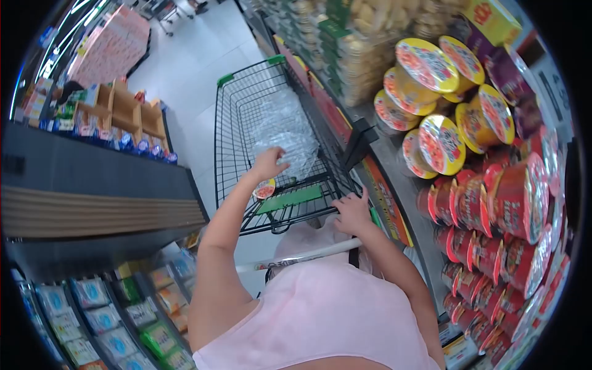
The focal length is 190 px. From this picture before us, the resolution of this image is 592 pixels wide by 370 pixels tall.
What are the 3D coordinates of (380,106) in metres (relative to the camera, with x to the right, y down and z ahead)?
(0.238, -0.209, 0.436)

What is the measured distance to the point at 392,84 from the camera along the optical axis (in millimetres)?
334

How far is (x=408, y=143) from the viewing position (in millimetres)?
410

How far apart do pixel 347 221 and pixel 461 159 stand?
326 mm

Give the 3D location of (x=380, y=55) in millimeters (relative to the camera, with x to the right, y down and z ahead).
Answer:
(206, -299, 326)

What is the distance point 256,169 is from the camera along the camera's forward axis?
18.43 inches

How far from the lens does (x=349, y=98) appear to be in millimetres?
508

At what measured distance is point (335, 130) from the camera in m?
0.899

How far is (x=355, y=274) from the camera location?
302mm

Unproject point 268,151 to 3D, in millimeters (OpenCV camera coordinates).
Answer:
(-62, -92, 507)

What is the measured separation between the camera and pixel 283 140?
40.34 inches

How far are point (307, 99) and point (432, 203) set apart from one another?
81.6cm

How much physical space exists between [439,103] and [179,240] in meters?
1.898

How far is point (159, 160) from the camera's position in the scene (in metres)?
1.367

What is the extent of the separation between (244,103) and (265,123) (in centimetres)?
18.5

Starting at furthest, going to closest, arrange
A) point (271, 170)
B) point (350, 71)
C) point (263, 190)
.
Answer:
point (263, 190)
point (271, 170)
point (350, 71)

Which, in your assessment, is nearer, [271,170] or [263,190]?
[271,170]

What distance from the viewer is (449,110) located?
14.97 inches

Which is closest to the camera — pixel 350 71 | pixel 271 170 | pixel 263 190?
pixel 350 71

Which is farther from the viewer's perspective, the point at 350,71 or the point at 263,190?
the point at 263,190

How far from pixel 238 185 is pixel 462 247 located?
58.5cm

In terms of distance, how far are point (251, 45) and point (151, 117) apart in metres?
1.424
